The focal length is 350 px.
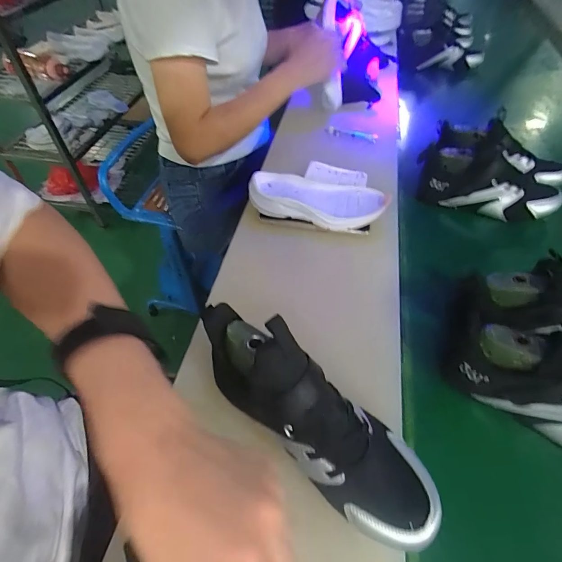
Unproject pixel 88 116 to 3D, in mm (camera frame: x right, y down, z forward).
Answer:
(-772, -660, 1419)

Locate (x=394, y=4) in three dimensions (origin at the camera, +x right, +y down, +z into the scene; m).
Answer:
(0.335, -0.813, 1.039)

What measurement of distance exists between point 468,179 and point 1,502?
715 mm

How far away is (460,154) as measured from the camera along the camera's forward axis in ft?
1.92

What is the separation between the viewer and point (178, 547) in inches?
6.81

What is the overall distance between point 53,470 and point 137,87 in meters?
1.81

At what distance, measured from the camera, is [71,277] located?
0.25 meters

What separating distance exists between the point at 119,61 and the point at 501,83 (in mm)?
1585

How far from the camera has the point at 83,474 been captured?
0.36 metres

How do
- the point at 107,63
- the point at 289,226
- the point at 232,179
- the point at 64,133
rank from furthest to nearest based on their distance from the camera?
the point at 107,63, the point at 64,133, the point at 232,179, the point at 289,226

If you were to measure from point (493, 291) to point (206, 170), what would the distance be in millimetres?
615

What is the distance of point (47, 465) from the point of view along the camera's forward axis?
350 mm

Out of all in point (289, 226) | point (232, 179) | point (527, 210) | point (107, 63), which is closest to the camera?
point (289, 226)

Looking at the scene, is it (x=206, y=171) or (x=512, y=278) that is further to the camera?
(x=206, y=171)

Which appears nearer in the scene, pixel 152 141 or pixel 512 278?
pixel 512 278

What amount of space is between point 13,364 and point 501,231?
72.9cm

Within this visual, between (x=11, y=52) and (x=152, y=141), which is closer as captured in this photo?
(x=11, y=52)

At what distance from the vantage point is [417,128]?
43.86 inches

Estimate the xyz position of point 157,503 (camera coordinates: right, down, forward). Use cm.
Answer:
(-6.3, 11.4, 18.0)

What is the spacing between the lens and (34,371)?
389 mm

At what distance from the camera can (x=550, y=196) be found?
0.58 metres

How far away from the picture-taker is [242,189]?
796mm

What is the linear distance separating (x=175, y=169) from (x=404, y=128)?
0.75 m
